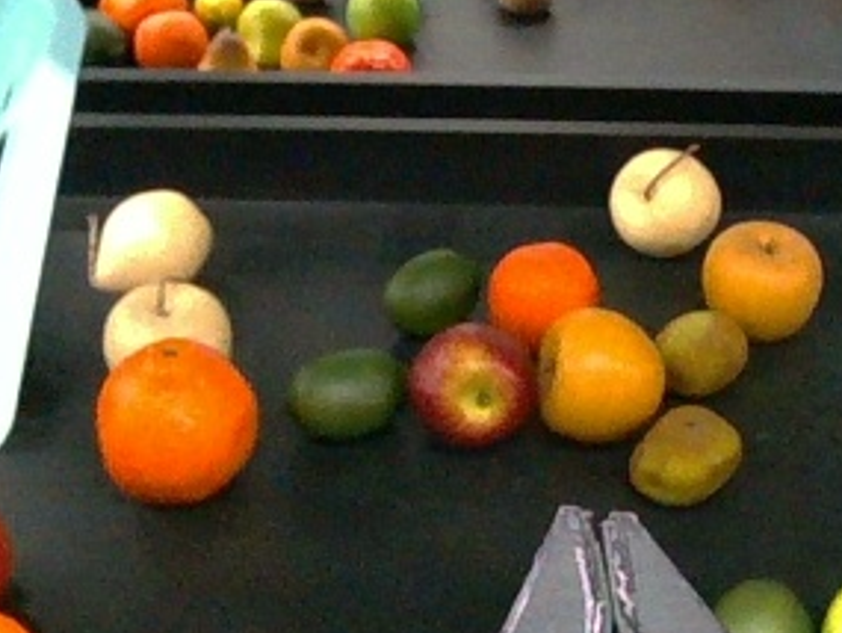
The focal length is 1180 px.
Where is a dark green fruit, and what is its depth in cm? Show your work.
Position in the image: (344, 394)
Opposite edges: (288, 393), (403, 393)
Size in pixels = 403 − 288 = 115 px
Actual size ≈ 7.4 cm
Depth = focal length × actual size / size in pixels = 1180 × 7.4 / 115 = 75.9 cm
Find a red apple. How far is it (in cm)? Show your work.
Position in the image: (474, 377)
Opposite edges: (409, 386), (536, 386)
Size in pixels = 536 − 409 = 127 px
Actual size ≈ 8.1 cm
Depth = focal length × actual size / size in pixels = 1180 × 8.1 / 127 = 75.3 cm
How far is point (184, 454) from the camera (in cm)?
67.7
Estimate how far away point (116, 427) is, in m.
0.680
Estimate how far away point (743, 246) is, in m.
0.867
